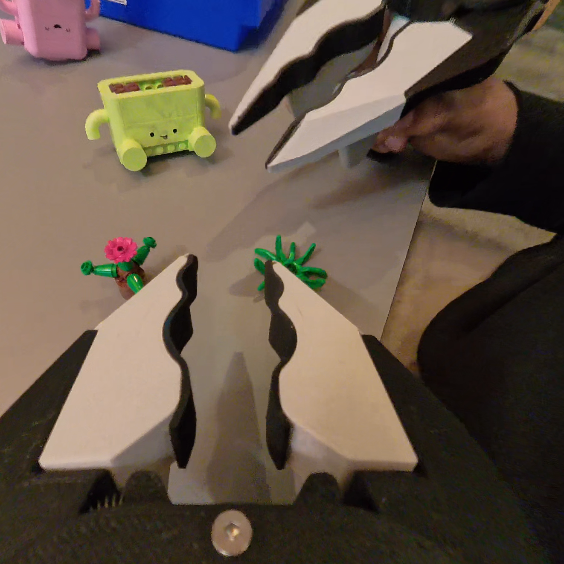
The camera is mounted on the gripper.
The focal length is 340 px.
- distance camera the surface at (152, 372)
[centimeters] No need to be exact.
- I'd say 8 cm.
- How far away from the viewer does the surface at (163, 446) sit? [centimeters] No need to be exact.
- That's 6 cm.
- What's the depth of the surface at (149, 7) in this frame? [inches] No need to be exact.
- Maybe 12 in.
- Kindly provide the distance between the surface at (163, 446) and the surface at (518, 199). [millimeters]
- It's about 298 mm.
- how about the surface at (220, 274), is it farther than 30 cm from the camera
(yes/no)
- No
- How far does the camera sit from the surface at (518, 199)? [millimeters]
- The surface at (518, 199) sits about 276 mm away.
